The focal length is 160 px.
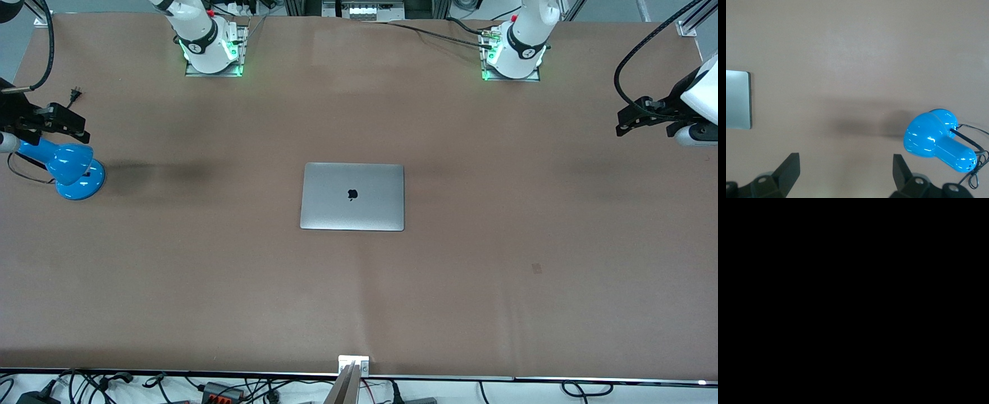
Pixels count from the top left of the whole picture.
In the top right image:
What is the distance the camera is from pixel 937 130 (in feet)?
1.16

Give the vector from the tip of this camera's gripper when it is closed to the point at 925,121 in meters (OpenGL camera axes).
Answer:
(0.169, 0.009, -0.209)

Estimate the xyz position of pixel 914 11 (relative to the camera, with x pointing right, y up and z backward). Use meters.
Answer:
(0.190, 0.297, -0.532)

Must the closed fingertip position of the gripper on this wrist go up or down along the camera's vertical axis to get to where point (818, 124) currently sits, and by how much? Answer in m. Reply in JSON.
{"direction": "down", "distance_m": 0.032}

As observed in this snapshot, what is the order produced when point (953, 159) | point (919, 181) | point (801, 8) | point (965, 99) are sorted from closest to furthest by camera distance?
point (919, 181) → point (953, 159) → point (801, 8) → point (965, 99)

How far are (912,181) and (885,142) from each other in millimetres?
521

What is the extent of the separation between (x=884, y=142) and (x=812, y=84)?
0.35m

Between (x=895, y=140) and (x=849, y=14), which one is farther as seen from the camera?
(x=895, y=140)

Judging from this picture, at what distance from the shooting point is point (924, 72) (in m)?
0.57

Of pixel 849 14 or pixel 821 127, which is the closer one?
pixel 849 14

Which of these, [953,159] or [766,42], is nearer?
[953,159]

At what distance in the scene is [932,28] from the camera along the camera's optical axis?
0.54m

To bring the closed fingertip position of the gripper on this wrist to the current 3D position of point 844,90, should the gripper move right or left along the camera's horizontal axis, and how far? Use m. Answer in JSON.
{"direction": "left", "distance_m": 0.040}

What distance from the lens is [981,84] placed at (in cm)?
57.6

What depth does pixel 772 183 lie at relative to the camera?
10.2 centimetres

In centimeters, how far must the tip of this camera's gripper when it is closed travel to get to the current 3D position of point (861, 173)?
52.1

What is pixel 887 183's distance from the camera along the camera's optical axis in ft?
2.10

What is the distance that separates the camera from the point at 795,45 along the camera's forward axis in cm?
54.7

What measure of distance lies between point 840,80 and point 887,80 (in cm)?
16.7

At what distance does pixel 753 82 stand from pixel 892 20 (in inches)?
21.06

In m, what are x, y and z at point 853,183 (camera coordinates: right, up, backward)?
(-0.022, -0.336, -0.637)

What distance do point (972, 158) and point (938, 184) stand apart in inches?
16.69

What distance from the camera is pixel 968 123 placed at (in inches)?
23.65

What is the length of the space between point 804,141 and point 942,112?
20.67 inches

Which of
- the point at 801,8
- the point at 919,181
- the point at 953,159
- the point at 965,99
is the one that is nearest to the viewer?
the point at 919,181

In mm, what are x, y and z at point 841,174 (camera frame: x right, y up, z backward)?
(-69, -298, -630)

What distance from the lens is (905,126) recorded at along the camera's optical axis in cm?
60.0
